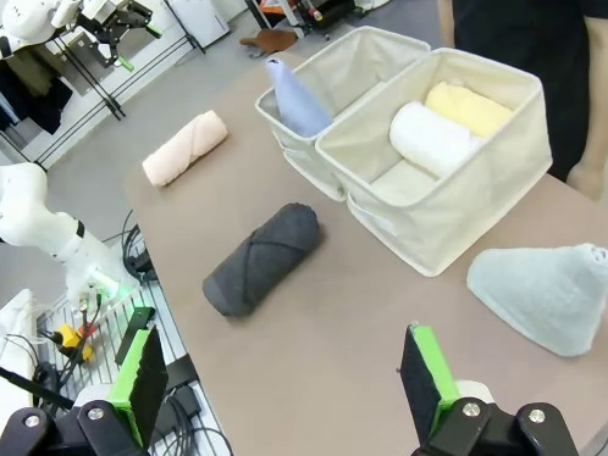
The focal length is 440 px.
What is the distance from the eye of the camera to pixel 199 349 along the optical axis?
681mm

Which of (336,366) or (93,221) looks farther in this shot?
(93,221)

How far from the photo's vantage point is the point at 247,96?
1.131 metres

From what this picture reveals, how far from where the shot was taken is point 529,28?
598 millimetres

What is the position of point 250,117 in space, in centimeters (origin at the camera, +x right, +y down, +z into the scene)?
(-12.8, -27.1, 105.8)

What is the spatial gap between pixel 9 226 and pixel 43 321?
1.463 ft

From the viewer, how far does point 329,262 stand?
67.7 centimetres

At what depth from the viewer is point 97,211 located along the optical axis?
9.810 feet

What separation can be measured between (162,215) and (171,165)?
0.124 meters

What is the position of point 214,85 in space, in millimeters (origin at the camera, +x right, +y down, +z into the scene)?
(-720, -1156, 3423)

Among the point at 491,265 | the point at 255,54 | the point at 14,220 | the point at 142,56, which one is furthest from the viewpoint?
the point at 142,56

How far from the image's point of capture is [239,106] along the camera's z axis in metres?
1.118

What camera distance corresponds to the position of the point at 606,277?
11.62 inches

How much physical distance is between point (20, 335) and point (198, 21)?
372.6 centimetres

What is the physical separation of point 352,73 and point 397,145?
0.244 meters

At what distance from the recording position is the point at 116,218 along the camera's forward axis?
9.141 ft

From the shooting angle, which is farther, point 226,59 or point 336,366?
point 226,59

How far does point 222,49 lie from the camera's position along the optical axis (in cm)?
390.3

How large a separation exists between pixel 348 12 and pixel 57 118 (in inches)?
115.16

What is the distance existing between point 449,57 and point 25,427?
71.8 centimetres

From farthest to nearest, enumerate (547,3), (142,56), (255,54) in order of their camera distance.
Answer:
(142,56) → (255,54) → (547,3)

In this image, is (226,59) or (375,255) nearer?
(375,255)

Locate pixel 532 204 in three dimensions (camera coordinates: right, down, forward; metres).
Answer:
(0.328, -0.032, 0.578)
